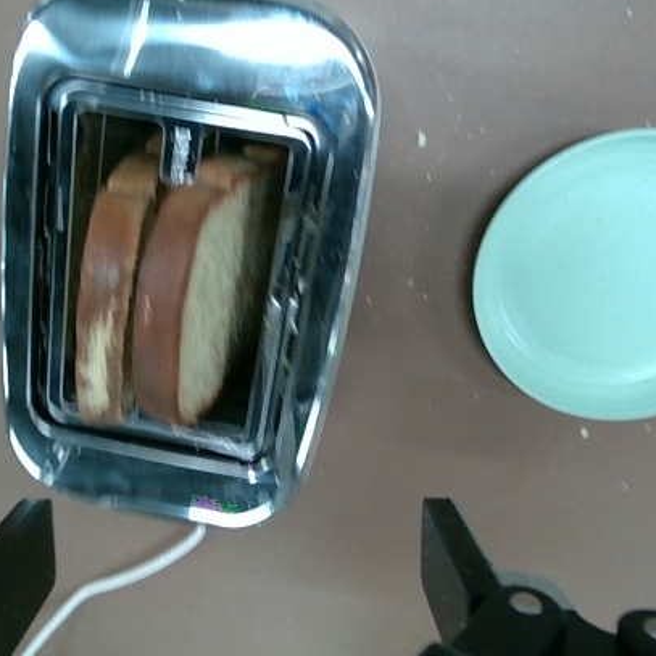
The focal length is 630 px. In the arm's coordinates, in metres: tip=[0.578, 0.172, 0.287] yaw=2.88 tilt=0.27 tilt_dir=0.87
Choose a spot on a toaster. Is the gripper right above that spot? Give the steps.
Toaster: at (44, 245)
Where the gripper would land: (286, 332)
Gap right in the image ≈ -0.103 m
Gap up in the image ≈ 0.040 m
Image right, in the arm's axes = (cos(yaw), sin(yaw)) = (cos(2.88), sin(2.88)) = (-0.966, 0.259)
Image up, in the arm's axes = (-sin(yaw), cos(yaw)) = (-0.259, -0.966)
Move = gap right * image right + gap up * image up = -0.103 * (-0.966, 0.259) + 0.040 * (-0.259, -0.966) = (0.089, -0.065) m
New position = tip + move = (0.578, 0.172) + (0.089, -0.065) = (0.667, 0.107) m
Distance to move = sqrt(0.089^2 + (-0.065)^2) = 0.110 m
Lined up (within 0.02 m)? 0.110 >= 0.02, so no
